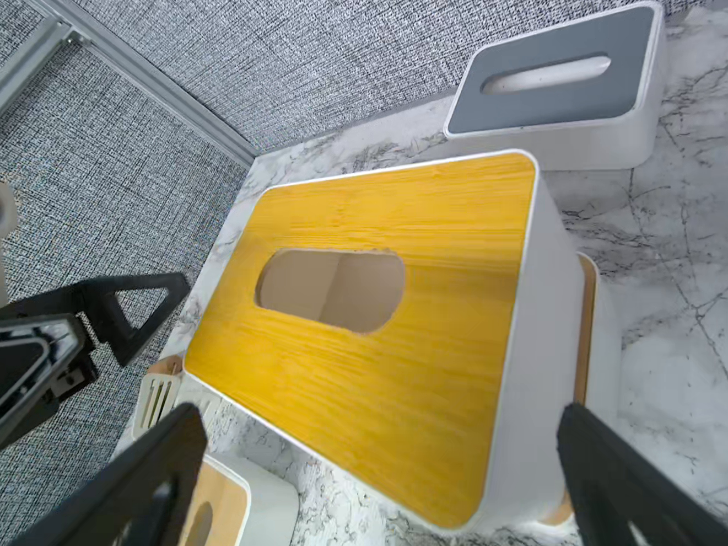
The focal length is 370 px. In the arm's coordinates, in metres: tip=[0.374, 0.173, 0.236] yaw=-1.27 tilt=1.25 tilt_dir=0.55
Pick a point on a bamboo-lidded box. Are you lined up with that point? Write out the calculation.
Bamboo-lidded box: pixel (391, 326)
Where the gripper would land, going straight down: (442, 451)
Gap right in the picture: about -0.016 m
Gap up in the picture: about 0.042 m
Picture right, in the arm's axes = (cos(yaw), sin(yaw)) = (cos(-1.27), sin(-1.27)) = (0.296, -0.955)
Picture up, in the arm's axes = (-sin(yaw), cos(yaw)) = (0.955, 0.296)
Move = gap right * picture right + gap up * picture up = -0.016 * (0.296, -0.955) + 0.042 * (0.955, 0.296) = (0.035, 0.028) m
Goal = tip + move = (0.374, 0.173) + (0.035, 0.028) = (0.409, 0.201) m
Length of the move = sqrt(0.035^2 + 0.028^2) = 0.045 m
Lined up (within 0.02 m)? 0.045 >= 0.02, so no
